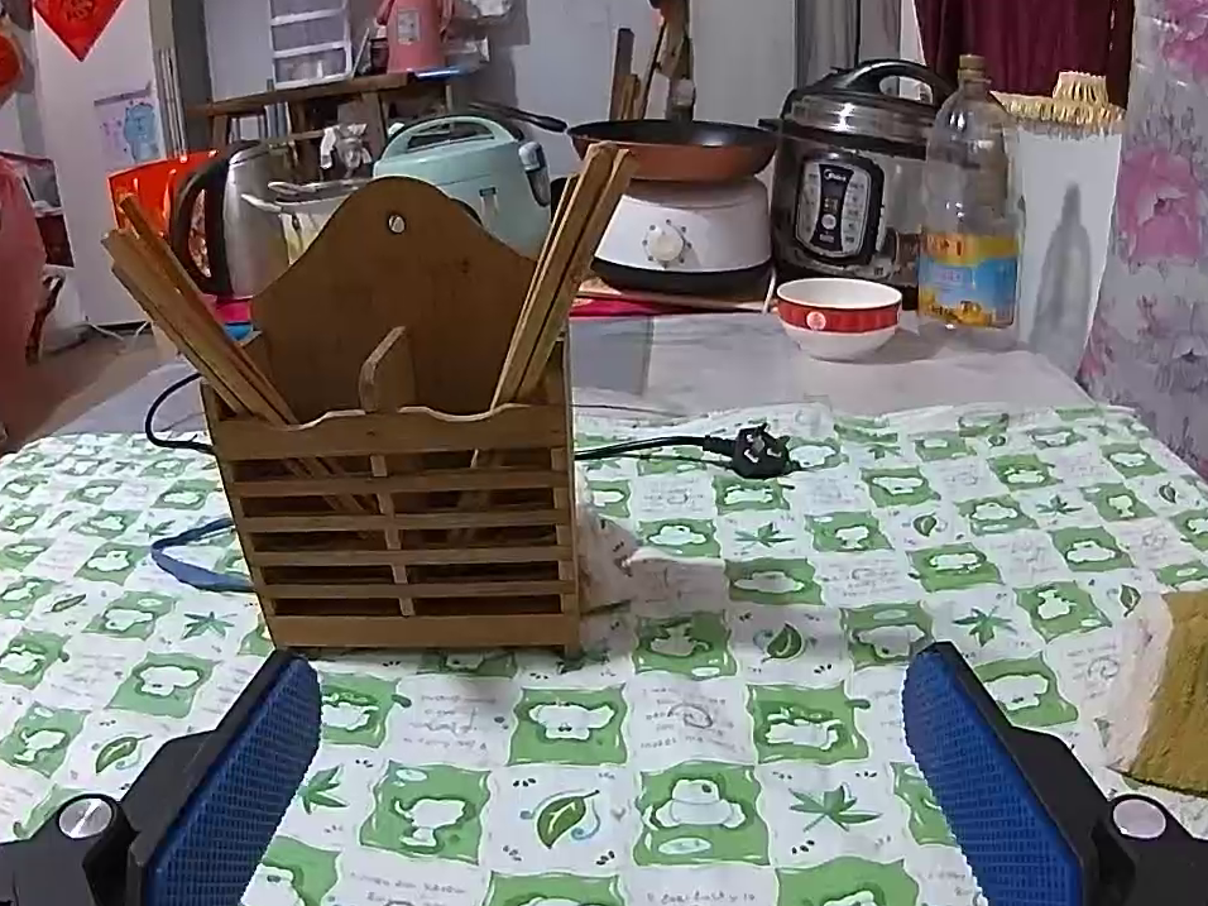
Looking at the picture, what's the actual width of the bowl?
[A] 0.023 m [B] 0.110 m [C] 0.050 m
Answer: [B] 0.110 m
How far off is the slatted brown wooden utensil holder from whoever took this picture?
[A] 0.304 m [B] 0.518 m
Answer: [A] 0.304 m
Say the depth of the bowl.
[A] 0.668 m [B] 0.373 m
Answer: [A] 0.668 m
